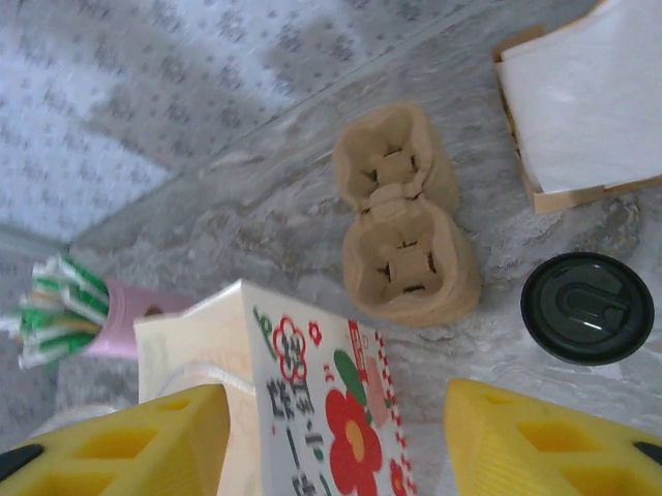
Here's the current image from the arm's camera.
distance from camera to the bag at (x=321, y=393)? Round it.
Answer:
The bag appears at a camera distance of 13 inches.
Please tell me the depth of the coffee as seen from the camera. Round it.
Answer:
In camera coordinates, the coffee has a depth of 12 inches.
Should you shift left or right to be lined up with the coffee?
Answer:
Relative to my fingers, the coffee is on my right.
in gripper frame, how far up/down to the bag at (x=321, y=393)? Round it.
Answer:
The TCP, moving up or down in the gripper frame to center on the bag at (x=321, y=393), needs to go 7 inches down.
